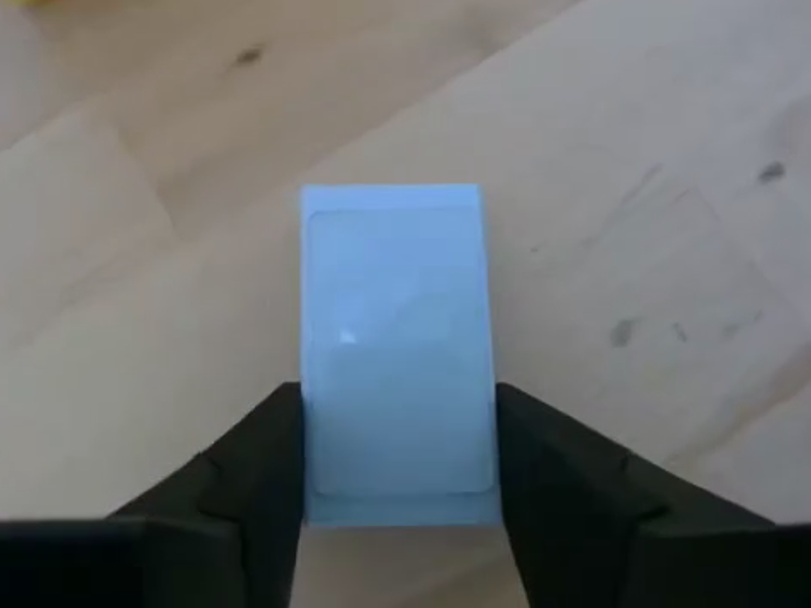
width of the pale blue flat block in m? 0.03 metres
What is the real-world size of the pale blue flat block at its longest in m? 0.06 metres
